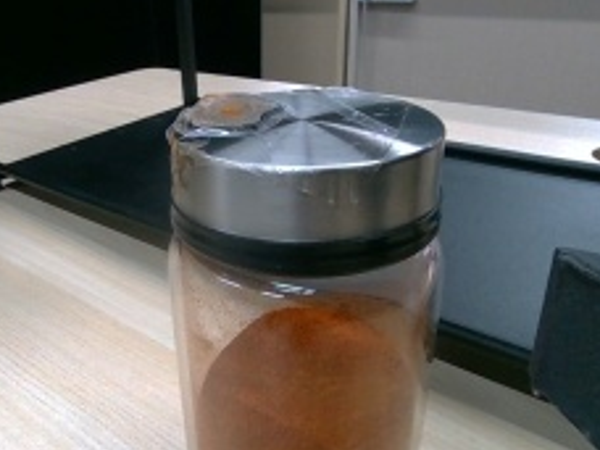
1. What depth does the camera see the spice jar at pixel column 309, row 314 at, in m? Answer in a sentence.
The spice jar at pixel column 309, row 314 lies at roughly 0.123m from the camera.
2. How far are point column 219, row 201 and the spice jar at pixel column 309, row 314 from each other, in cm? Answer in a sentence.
The actual distance between point column 219, row 201 and the spice jar at pixel column 309, row 314 is close to 3.1cm.
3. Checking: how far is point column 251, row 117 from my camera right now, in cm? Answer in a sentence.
Along the camera's viewing axis, point column 251, row 117 is 13.2cm out.
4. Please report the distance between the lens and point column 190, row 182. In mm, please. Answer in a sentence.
The estimated depth of point column 190, row 182 from the camera is 117mm.
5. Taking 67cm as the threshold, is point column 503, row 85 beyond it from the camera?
Yes.
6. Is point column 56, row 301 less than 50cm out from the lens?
Yes.
